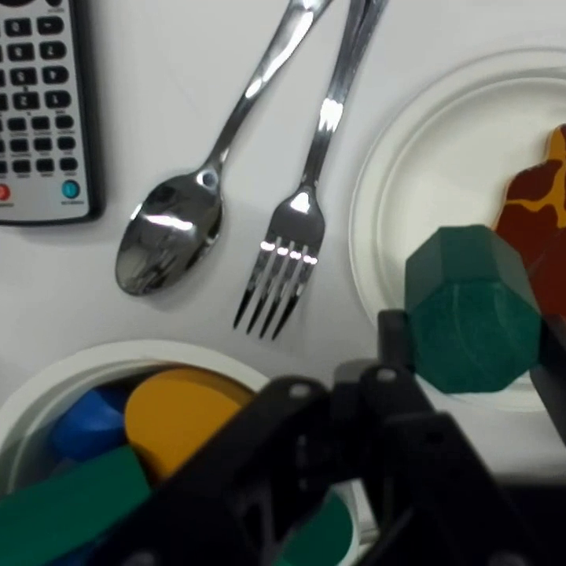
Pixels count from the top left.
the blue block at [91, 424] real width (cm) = 2.8
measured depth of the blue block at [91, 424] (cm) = 23.2
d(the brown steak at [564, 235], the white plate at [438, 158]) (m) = 0.062
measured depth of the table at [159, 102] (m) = 0.257
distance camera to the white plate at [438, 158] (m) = 0.248
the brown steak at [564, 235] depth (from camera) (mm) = 239
